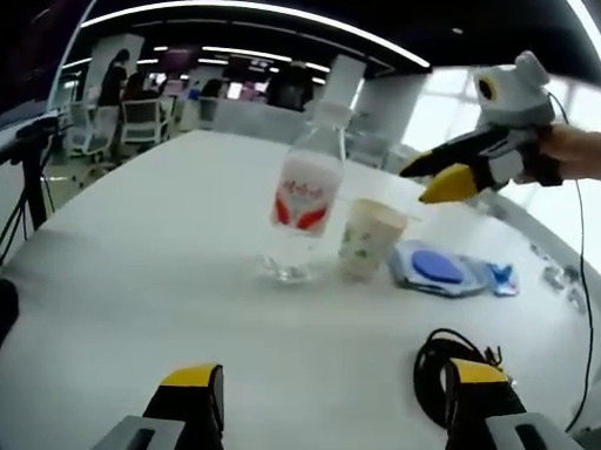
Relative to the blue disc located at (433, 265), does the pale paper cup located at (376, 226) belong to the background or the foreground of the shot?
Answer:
The foreground.
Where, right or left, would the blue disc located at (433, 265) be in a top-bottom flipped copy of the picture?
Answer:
Right.
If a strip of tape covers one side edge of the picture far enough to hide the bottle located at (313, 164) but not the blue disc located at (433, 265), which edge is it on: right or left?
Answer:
Left.
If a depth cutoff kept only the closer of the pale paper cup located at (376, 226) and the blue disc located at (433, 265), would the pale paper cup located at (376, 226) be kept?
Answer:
Yes.
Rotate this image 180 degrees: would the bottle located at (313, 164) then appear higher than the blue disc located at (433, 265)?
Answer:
No.
